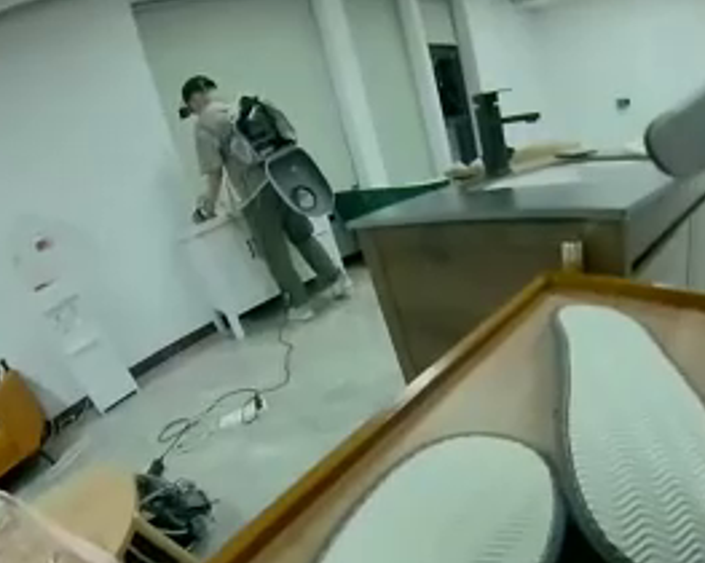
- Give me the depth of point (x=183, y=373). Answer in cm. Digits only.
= 252
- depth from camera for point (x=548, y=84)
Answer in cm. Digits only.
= 499
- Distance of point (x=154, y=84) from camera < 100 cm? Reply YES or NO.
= NO
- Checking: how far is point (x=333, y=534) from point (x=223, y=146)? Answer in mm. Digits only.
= 2573
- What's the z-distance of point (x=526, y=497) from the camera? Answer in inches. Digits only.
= 6
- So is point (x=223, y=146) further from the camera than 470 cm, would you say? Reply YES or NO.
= NO
